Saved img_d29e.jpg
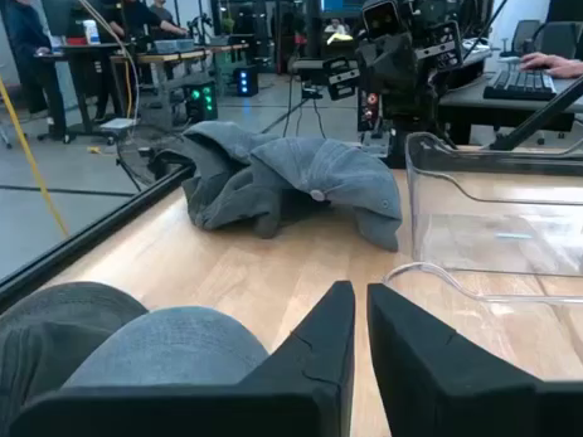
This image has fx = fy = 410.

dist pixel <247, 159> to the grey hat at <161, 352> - 30.1 centimeters
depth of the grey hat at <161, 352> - 23.5 centimeters
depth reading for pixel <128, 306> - 35.2 centimeters
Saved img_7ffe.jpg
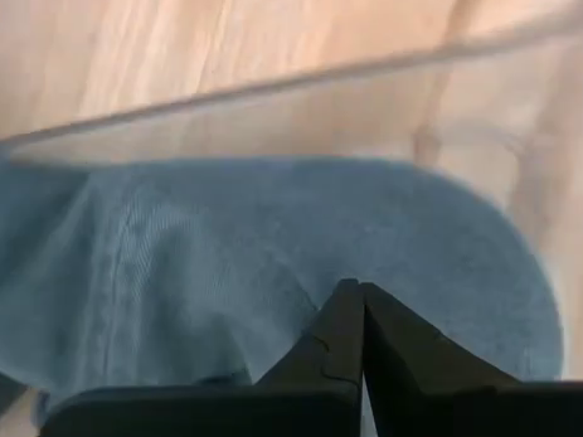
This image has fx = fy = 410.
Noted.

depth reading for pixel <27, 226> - 16.0 centimeters
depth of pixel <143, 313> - 15.4 centimeters
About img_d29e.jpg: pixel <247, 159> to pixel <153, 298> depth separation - 9.9 centimeters
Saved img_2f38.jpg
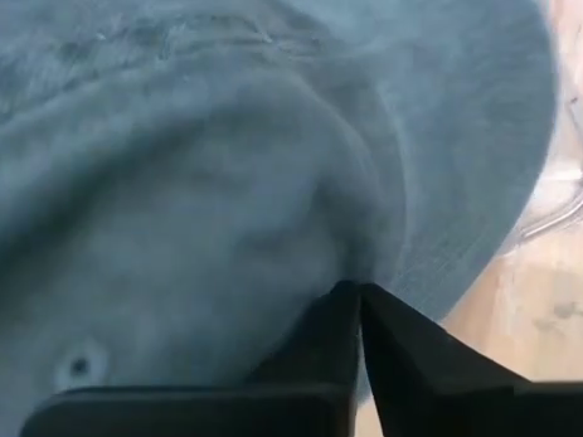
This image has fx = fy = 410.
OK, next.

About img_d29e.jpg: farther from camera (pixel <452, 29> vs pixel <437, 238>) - pixel <452, 29>
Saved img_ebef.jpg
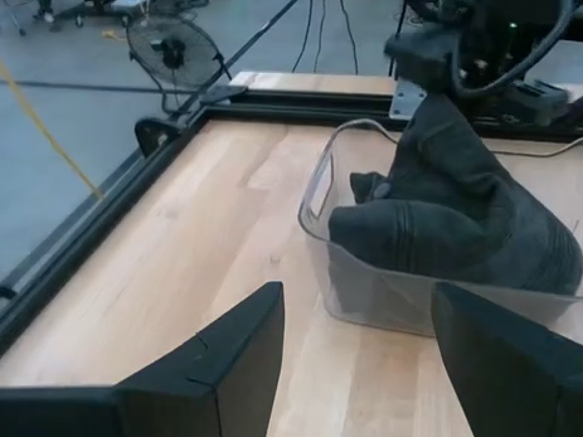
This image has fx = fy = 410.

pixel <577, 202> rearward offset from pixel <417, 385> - 12.5 centimeters
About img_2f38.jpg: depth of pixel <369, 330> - 8.9 centimeters
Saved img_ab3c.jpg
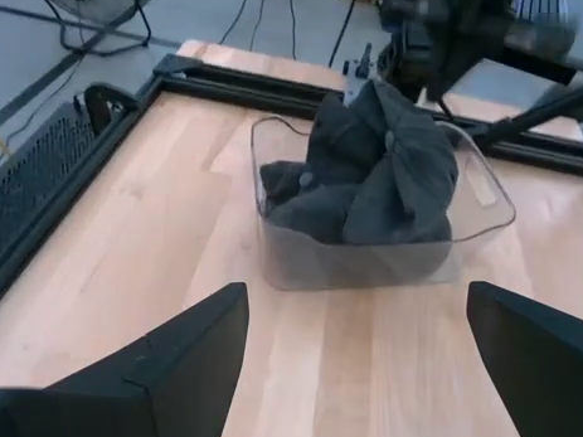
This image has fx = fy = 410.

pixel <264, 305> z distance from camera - 41.3 centimeters
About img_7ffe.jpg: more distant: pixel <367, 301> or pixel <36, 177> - pixel <36, 177>
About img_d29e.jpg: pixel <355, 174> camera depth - 45.5 centimeters
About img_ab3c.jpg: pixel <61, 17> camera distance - 258.8 centimeters
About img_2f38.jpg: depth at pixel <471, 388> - 5.3 centimeters
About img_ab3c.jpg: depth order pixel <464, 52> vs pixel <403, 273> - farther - pixel <403, 273>
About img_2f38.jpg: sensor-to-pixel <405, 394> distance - 6.6 centimeters
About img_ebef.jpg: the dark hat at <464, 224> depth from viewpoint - 27.9 centimeters
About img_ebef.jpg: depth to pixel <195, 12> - 423.1 centimeters
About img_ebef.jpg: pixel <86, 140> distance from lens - 252.6 centimeters
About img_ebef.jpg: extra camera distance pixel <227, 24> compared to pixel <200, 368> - 373.0 centimeters
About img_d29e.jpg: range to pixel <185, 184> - 55.4 centimeters
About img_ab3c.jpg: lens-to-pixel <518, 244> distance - 50.5 centimeters
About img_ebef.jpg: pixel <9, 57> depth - 383.9 centimeters
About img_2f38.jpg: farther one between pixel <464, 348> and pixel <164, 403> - pixel <464, 348>
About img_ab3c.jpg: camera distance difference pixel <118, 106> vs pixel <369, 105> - 16.8 centimeters
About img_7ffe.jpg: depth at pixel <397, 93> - 17.3 centimeters
